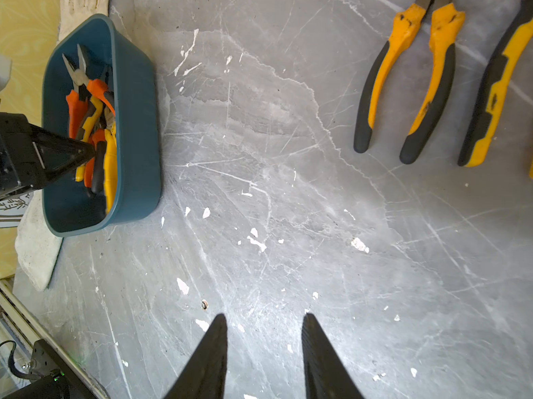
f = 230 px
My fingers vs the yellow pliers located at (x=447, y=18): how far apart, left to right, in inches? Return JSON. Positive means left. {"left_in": -5.2}
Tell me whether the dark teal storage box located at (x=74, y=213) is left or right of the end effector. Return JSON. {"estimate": "left"}
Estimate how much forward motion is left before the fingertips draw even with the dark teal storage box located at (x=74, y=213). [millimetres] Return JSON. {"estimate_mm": 195}
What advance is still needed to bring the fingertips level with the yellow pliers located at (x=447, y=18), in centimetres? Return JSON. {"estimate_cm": 13.9}
